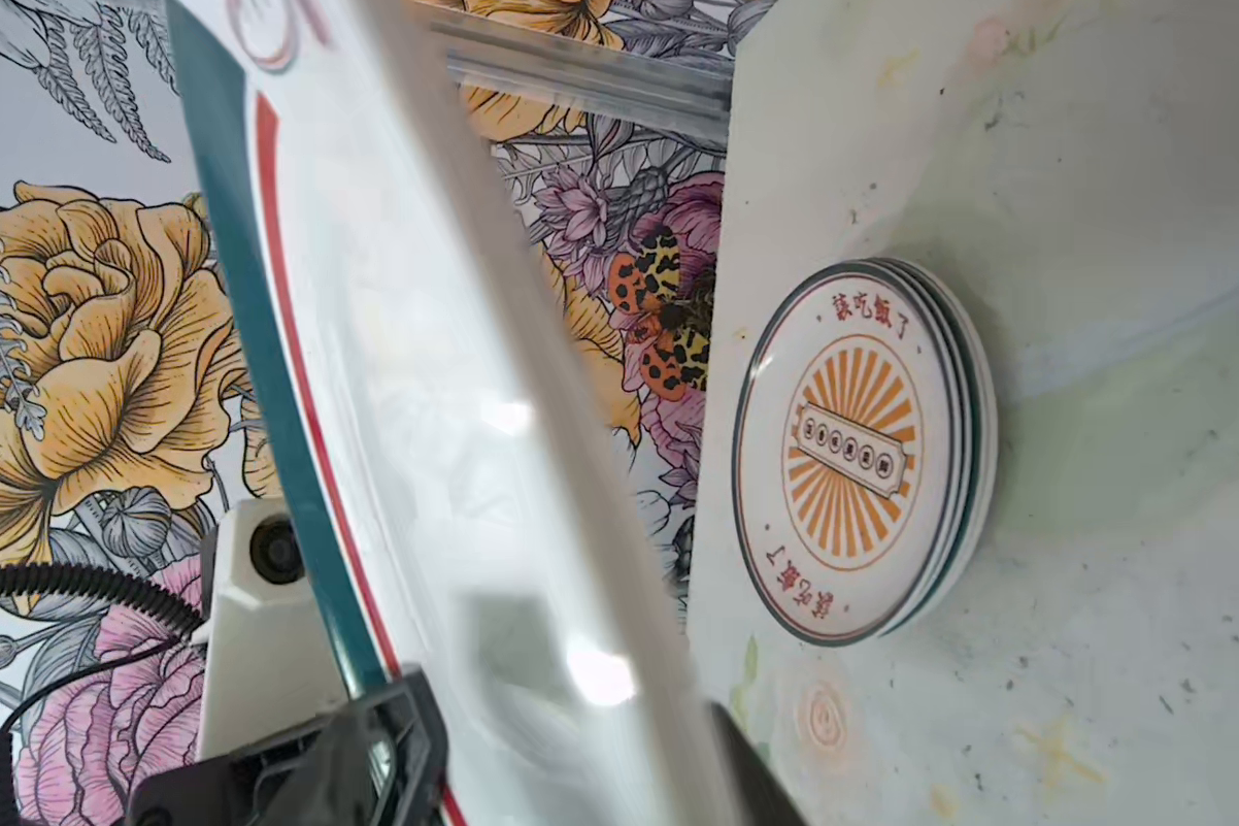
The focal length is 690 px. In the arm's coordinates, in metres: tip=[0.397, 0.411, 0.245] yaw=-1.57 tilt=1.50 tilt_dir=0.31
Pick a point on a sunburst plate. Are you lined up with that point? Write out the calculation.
Sunburst plate: pixel (854, 455)
Going straight down, the gripper lands: right of the image
Error right in the image ≈ -0.139 m
Error up in the image ≈ 0.181 m
Image right, in the arm's axes = (cos(yaw), sin(yaw)) = (cos(-1.57), sin(-1.57)) = (0.001, -1.000)
Image up, in the arm's axes = (-sin(yaw), cos(yaw)) = (1.000, 0.001)
Move = error right * image right + error up * image up = -0.139 * (0.001, -1.000) + 0.181 * (1.000, 0.001) = (0.181, 0.139) m
New position = tip + move = (0.397, 0.411) + (0.181, 0.139) = (0.578, 0.550) m
Distance to move = sqrt(0.181^2 + 0.139^2) = 0.228 m
Lined up (within 0.02 m)? 0.228 >= 0.02, so no
